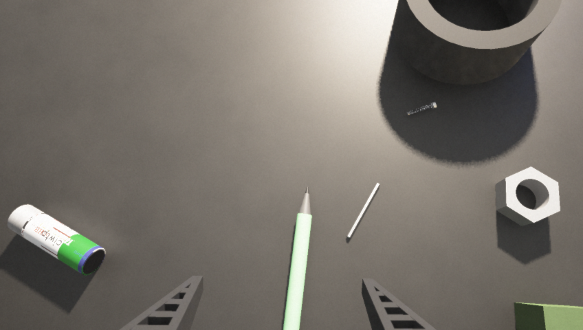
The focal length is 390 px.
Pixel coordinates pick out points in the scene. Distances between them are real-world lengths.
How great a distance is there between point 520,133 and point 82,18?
1.230 feet

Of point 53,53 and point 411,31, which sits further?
point 53,53

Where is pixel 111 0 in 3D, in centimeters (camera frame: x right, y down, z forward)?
(-16.2, -14.8, 35.1)

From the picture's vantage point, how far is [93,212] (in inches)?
11.64

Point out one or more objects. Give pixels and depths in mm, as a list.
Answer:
- nut [540, 190]: 260 mm
- battery [56, 239]: 271 mm
- pen [298, 266]: 260 mm
- bolt [431, 105]: 289 mm

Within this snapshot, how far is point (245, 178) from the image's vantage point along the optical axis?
0.957 ft

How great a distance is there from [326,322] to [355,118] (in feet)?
0.48

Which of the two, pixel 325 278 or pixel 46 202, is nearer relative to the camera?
pixel 325 278

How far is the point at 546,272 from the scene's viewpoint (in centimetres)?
25.3

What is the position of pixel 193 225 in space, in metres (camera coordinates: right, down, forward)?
(-0.072, 0.044, 0.285)

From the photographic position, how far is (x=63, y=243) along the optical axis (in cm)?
27.0

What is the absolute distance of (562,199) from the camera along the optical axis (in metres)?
0.27

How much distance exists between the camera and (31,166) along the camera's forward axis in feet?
1.02

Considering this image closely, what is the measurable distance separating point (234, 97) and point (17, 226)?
0.18 meters

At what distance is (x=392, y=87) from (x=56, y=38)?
294 mm

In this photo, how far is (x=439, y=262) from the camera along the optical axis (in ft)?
0.86

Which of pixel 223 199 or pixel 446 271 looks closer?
pixel 446 271

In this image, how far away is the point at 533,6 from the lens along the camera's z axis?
265mm
